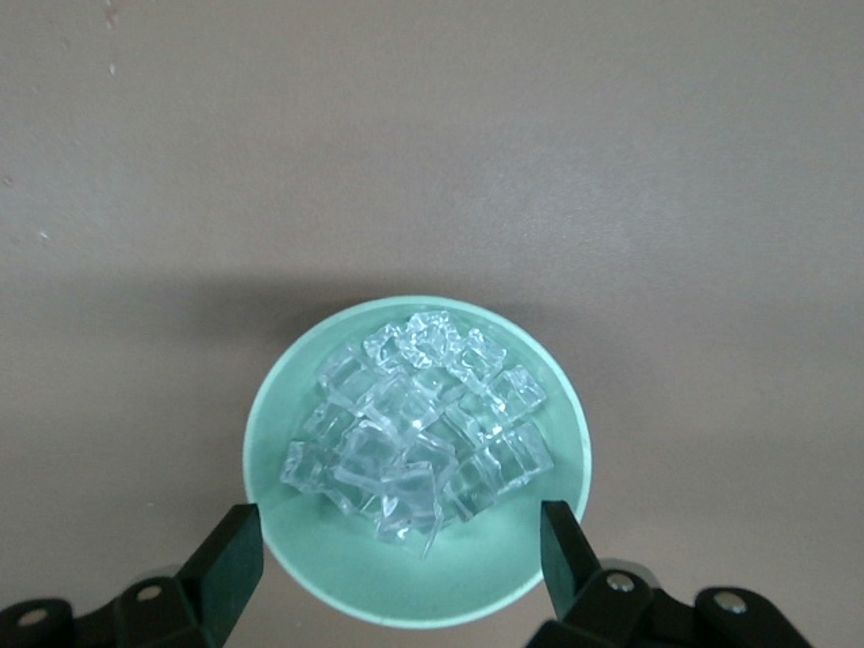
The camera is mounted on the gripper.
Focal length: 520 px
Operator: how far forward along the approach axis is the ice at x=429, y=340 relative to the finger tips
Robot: 57 millimetres
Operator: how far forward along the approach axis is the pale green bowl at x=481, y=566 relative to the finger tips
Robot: 47 millimetres
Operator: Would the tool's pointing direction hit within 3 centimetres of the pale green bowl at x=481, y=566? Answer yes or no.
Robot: no
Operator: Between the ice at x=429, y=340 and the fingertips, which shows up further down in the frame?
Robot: the fingertips
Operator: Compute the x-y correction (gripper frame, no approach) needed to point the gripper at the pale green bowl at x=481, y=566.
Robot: right by 30 millimetres / down by 46 millimetres
